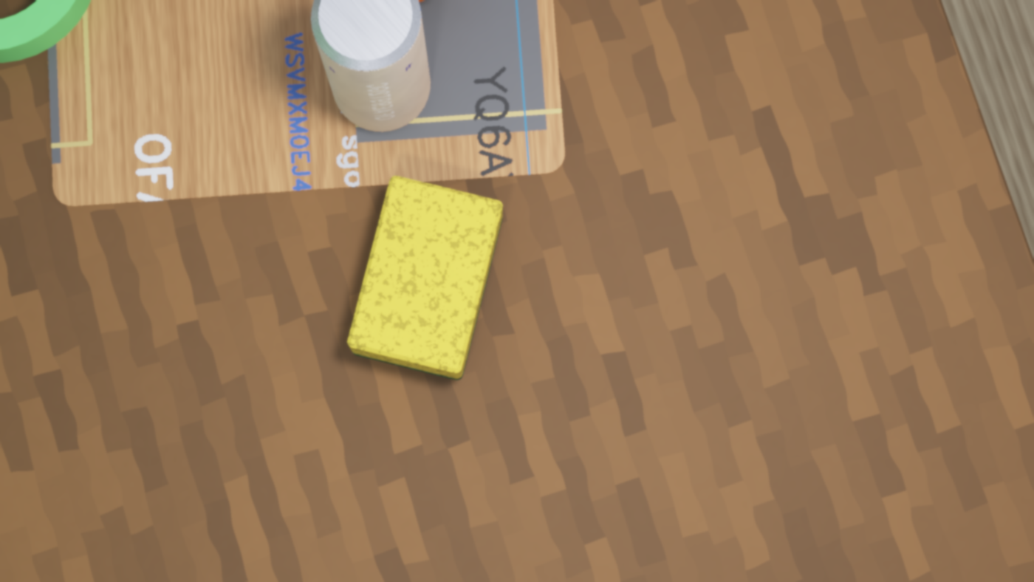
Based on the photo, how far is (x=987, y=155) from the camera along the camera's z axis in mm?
1126

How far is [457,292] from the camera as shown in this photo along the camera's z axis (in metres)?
1.08

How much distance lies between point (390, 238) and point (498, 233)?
2.61 inches

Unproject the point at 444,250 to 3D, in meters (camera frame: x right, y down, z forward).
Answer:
(-0.037, -0.021, 1.080)

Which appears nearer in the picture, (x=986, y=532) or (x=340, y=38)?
(x=340, y=38)

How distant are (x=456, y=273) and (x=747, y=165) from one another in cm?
17.3

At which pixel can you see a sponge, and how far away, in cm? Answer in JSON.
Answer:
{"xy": [425, 278], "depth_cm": 107.7}

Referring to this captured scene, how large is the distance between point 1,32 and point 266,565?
0.32m

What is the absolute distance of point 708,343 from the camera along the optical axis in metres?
1.11

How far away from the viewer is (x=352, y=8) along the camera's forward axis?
99.8 centimetres

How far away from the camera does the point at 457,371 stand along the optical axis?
107.1 centimetres

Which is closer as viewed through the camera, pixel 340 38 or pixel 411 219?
pixel 340 38

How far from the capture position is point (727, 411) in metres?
1.10

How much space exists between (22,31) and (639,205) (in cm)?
34.3

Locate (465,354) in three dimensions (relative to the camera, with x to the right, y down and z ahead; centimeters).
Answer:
(-2.7, 3.3, 108.0)

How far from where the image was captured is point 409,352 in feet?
3.51

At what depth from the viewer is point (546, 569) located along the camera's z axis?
3.576 feet

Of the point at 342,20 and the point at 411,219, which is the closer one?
the point at 342,20
